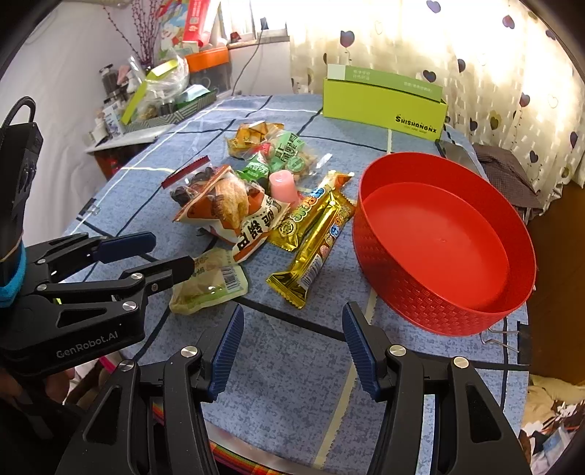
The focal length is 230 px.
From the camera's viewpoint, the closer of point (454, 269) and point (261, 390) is point (261, 390).
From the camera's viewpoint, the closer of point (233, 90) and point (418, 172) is point (418, 172).
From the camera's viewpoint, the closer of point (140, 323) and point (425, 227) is point (140, 323).
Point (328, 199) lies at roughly 9 inches from the camera.
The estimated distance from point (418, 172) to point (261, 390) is 12 inches.
